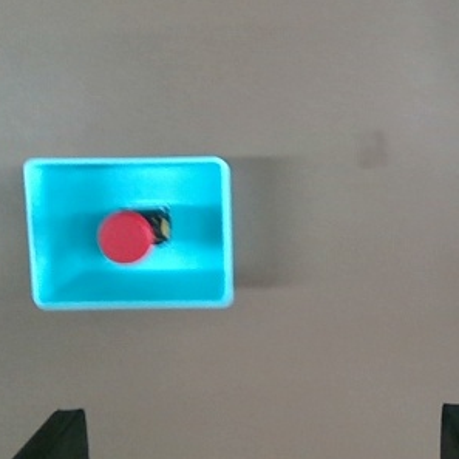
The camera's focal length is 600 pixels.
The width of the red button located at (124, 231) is 3.8 centimeters.
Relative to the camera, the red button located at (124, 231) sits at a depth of 42.3 centimeters.
